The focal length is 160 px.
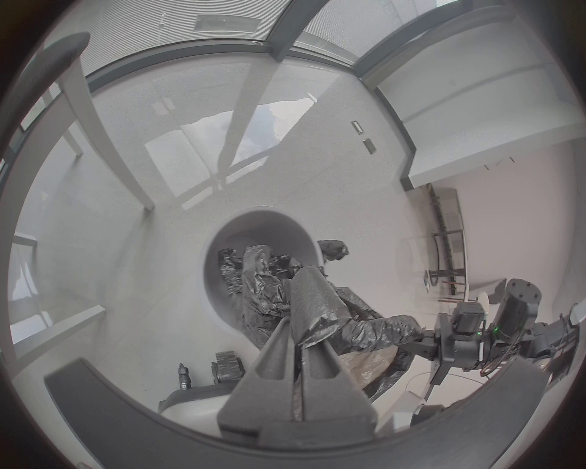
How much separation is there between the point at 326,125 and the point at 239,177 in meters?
0.648

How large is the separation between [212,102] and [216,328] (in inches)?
31.88

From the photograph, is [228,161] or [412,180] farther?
[412,180]

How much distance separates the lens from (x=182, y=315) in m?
0.352

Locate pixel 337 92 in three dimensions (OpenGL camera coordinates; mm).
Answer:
(361, 1173, -985)

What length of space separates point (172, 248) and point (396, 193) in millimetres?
1502

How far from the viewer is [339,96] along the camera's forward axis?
3.233 feet

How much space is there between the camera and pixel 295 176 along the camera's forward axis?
623 millimetres

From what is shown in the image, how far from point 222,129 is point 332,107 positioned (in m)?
0.837

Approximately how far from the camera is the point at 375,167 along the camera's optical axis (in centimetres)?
101.8

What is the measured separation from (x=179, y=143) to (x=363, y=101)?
69.95 inches

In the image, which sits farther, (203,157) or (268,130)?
(268,130)

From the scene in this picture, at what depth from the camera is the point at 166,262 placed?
0.355m

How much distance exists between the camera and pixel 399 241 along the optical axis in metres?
1.055

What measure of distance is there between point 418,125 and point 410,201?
1363 mm

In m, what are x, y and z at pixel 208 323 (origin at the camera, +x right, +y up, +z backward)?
(-0.245, -0.253, -0.386)

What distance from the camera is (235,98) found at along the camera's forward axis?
51.9 cm

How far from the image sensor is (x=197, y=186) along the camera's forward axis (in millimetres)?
424

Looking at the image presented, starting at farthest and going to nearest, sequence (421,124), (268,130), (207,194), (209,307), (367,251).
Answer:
(421,124) > (367,251) > (268,130) > (207,194) > (209,307)

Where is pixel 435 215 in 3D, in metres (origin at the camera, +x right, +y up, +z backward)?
(2.322, 0.338, -2.016)

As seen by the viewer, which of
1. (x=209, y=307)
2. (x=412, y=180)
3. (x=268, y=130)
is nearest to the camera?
(x=209, y=307)

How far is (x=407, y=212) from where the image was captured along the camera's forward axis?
1.245 metres
